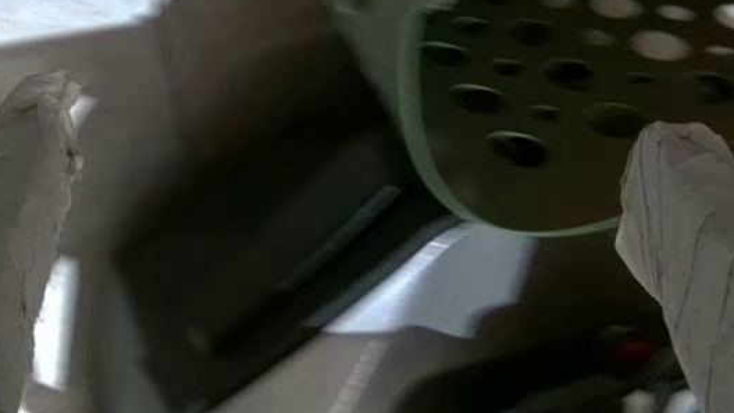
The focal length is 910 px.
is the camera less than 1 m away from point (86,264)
yes
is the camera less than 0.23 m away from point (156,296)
no
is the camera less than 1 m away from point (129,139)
yes
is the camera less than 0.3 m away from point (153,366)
no
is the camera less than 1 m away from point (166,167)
yes
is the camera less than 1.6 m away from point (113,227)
yes
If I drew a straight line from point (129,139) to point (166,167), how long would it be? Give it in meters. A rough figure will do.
0.04 m
